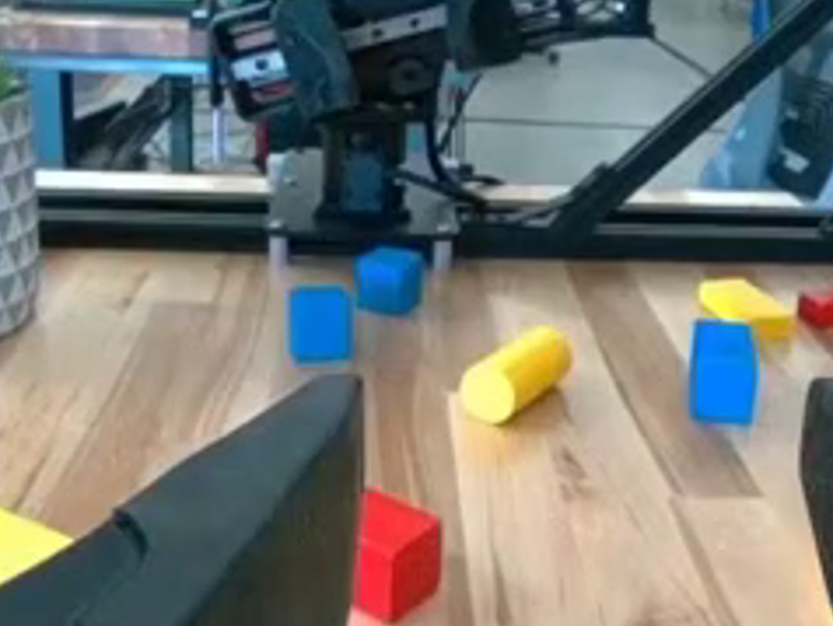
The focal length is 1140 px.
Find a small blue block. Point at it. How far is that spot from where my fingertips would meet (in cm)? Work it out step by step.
Where the fingertips would meet: at (606, 436), depth ≈ 11.0 cm
Small blue block: at (722, 354), depth ≈ 57.1 cm
Ahead = object depth - fingertip depth = 57.1 - 11.0 = 46.1 cm
Right of the fingertips ≈ 10.1 cm
Down from the fingertips ≈ 4.0 cm
Total distance = sqrt(ahead^2 + right^2 + down^2) = sqrt(46.1^2 + 10.1^2 + 4.0^2) = 47.4 cm
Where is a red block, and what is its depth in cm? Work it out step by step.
Position in the image: (397, 557)
Opposite edges: (394, 621), (403, 503)
Span in the image = sqrt((403 - 394)^2 + (621 - 503)^2) = 118 px
Actual span ≈ 4.1 cm
Depth = focal length * actual span / span in the image = 1140 * 4.1 / 118 = 39.6 cm
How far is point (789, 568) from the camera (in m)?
0.447
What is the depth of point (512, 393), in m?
0.544
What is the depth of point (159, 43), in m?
1.794
